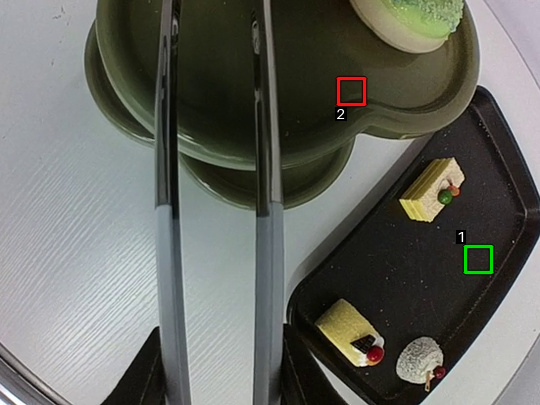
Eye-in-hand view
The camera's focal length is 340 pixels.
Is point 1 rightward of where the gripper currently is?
yes
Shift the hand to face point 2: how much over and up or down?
6.2 cm right and 5.4 cm up to line up with point 2.
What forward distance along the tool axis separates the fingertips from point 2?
I'd say 9.2 cm.
